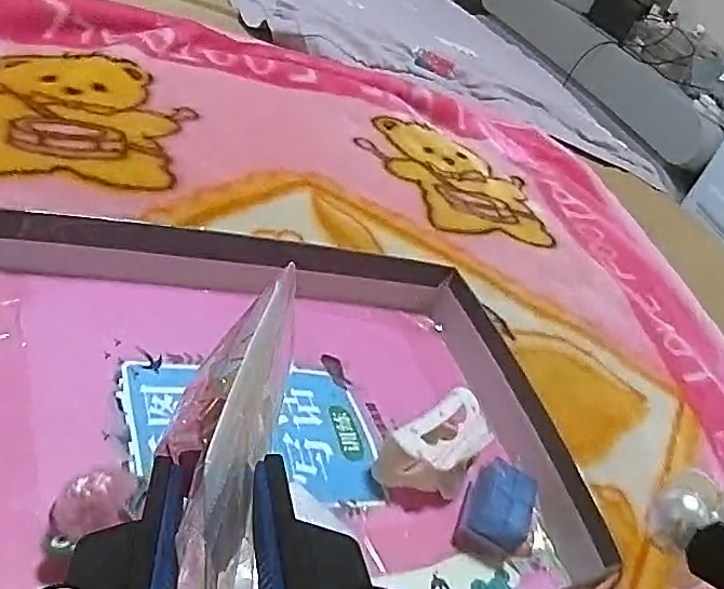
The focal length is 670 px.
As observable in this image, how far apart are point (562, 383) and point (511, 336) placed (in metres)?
0.051

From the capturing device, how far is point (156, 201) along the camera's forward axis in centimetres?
41.7

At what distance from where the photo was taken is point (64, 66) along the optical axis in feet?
1.662

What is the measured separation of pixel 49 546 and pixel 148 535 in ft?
0.552

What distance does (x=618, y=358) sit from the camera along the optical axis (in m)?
0.536

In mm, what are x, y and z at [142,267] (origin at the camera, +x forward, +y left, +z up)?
(349, 119, 15)

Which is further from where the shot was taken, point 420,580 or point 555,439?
point 555,439

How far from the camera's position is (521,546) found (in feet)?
1.003

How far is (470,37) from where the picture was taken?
4.283 ft

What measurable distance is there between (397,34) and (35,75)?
651 millimetres

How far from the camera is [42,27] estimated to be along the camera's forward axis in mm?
538

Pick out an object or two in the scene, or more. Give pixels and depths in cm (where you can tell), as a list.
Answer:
- white clip [437,438]: 32.3 cm
- clear plastic bag [238,411]

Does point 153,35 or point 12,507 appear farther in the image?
point 153,35

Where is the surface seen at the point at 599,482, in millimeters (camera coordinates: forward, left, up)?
(403, -159, -118)

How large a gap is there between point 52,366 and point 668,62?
7.231 ft

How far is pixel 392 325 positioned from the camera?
42.9 cm

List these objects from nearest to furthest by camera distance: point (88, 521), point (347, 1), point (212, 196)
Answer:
1. point (88, 521)
2. point (212, 196)
3. point (347, 1)

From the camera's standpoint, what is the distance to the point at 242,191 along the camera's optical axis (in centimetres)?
47.2
